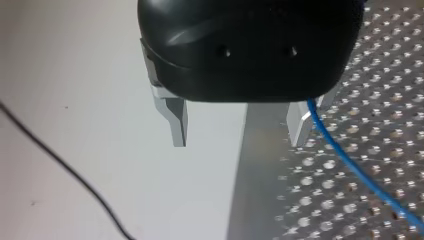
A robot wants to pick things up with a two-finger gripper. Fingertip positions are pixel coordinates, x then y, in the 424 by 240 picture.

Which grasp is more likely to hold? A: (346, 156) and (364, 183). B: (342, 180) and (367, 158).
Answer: B

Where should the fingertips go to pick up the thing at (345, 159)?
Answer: [[342, 178], [367, 159]]

